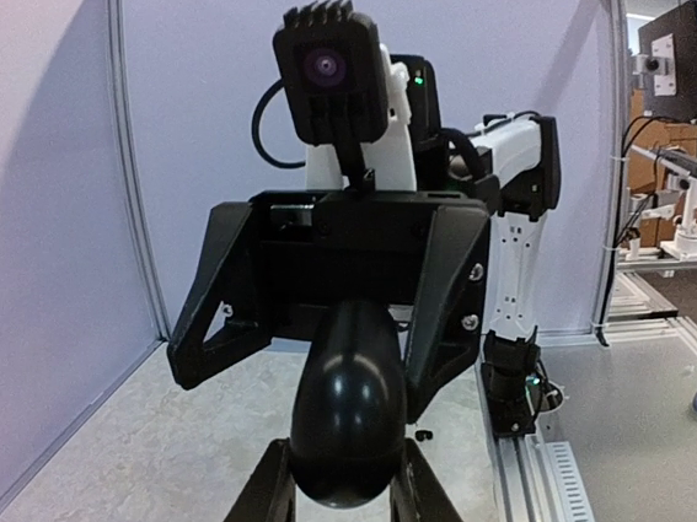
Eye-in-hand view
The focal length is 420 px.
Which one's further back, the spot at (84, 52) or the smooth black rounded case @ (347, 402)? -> spot at (84, 52)
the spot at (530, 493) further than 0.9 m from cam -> no
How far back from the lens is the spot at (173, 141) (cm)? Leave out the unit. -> 81.8
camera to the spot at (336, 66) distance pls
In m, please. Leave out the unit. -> 0.137
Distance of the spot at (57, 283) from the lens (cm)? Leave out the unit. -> 64.7
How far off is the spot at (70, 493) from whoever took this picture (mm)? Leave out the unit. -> 476
